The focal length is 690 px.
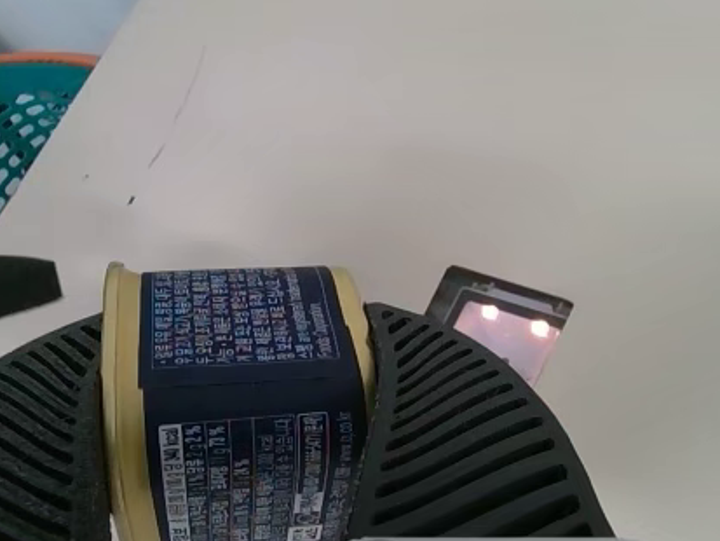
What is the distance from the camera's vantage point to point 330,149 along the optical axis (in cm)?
40.8

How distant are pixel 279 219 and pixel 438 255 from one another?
102mm

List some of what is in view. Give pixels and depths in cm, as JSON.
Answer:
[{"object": "can", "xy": [250, 484], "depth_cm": 10.5}, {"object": "small shiny square plate", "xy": [499, 327], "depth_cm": 31.8}]

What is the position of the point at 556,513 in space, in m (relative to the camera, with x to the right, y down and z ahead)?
(0.023, 0.029, 0.081)

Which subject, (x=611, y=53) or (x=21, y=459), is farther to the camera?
(x=611, y=53)

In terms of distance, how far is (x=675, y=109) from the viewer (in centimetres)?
33.3

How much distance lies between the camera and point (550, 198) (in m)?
0.337

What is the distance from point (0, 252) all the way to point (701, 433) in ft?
1.535

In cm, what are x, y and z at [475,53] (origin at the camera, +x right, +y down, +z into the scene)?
(6.3, -11.9, 39.7)

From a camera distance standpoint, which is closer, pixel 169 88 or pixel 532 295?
pixel 532 295

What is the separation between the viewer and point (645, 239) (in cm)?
30.9

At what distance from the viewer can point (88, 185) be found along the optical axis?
19.09 inches

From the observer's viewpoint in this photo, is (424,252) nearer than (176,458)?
No

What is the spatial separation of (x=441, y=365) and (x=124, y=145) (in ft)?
1.428

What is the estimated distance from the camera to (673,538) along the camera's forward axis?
25.3 cm

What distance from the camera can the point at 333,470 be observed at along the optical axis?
0.108 m

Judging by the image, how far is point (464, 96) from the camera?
0.385m

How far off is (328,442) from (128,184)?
403 millimetres
